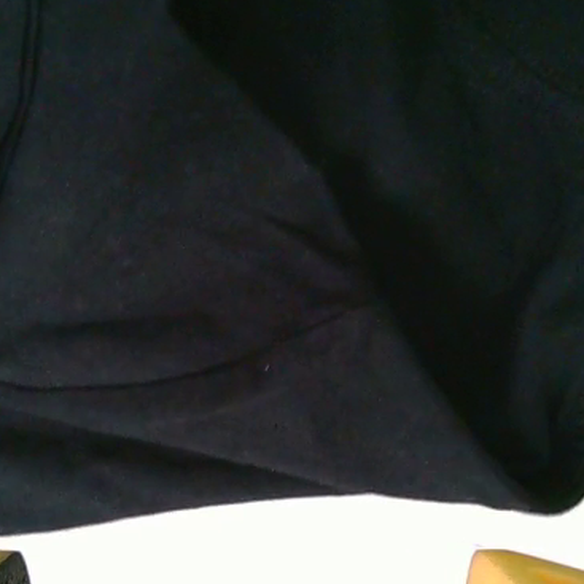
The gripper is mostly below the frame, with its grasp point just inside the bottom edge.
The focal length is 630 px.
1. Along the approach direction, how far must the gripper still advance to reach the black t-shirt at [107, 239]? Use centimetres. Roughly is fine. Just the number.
11
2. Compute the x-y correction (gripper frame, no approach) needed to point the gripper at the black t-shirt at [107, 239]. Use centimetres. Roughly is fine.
4 left, then 2 up
